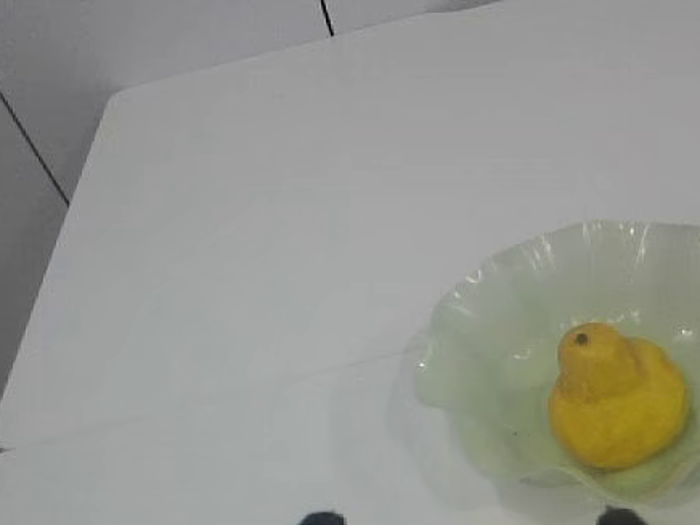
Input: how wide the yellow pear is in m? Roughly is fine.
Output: 0.07 m.
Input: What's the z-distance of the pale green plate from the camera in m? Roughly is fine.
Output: 0.49 m.
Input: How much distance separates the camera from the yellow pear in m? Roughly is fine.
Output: 0.40 m.
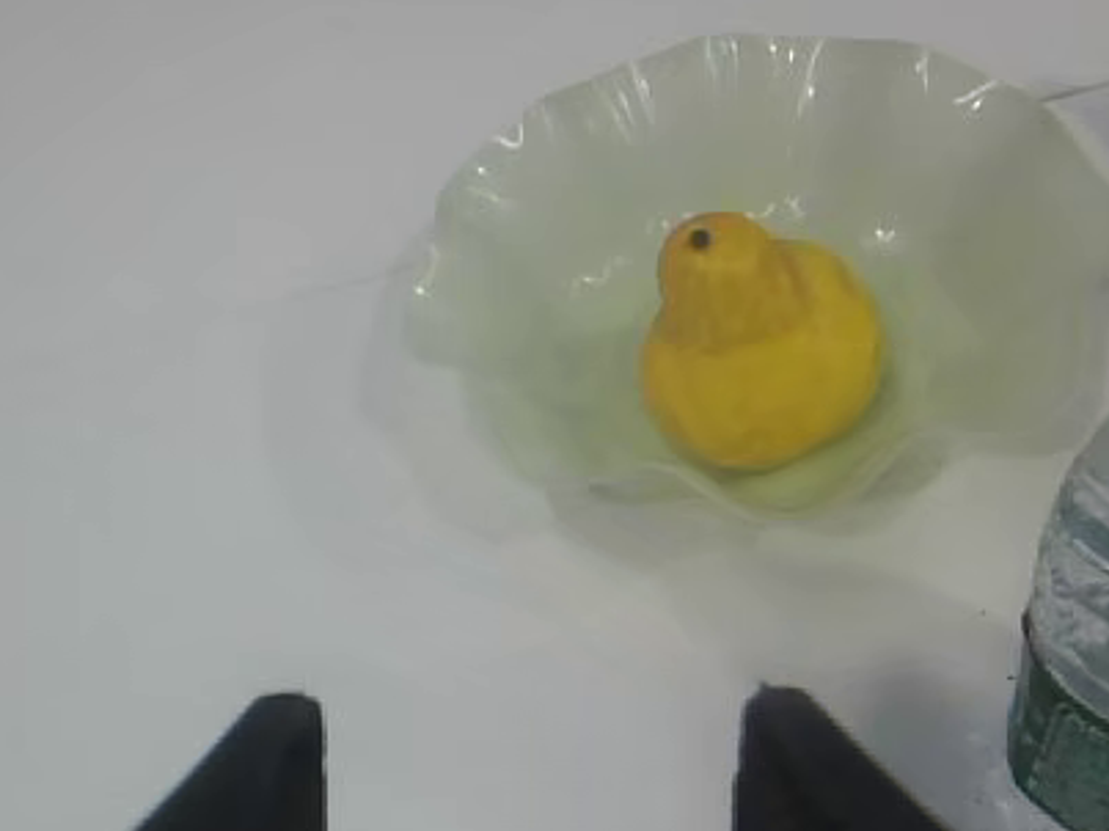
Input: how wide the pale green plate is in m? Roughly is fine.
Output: 0.21 m.
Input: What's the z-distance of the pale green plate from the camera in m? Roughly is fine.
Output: 0.48 m.
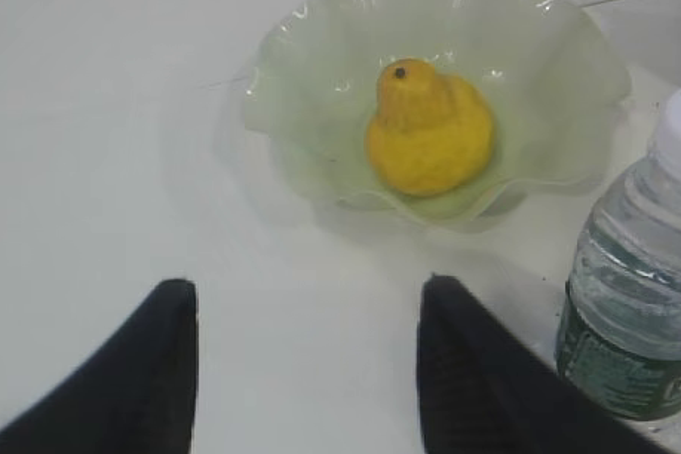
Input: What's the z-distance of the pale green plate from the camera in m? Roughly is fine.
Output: 0.46 m.
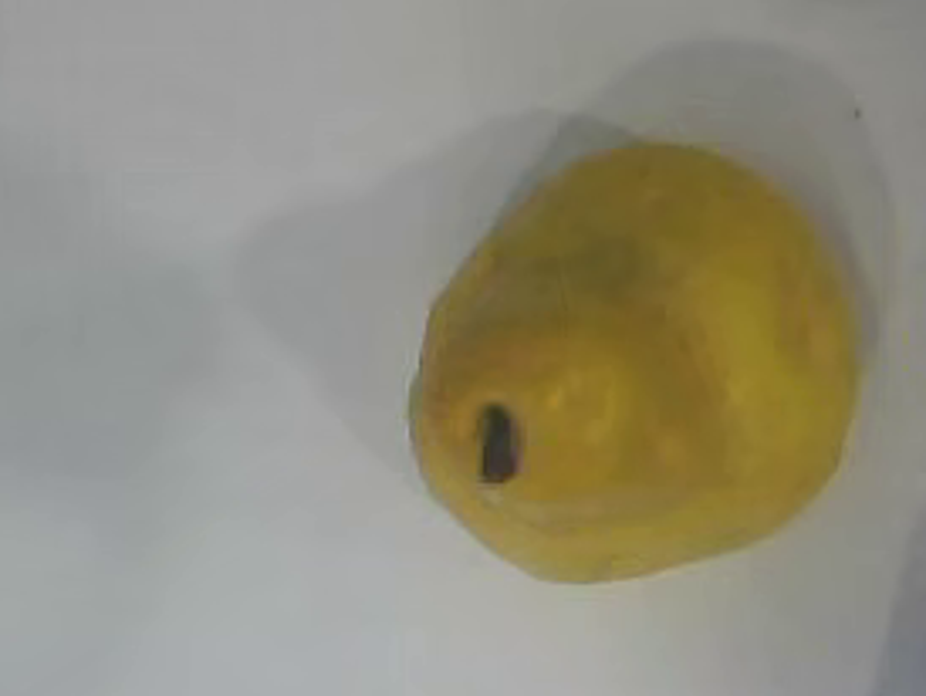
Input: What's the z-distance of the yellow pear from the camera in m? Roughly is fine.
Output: 0.23 m.
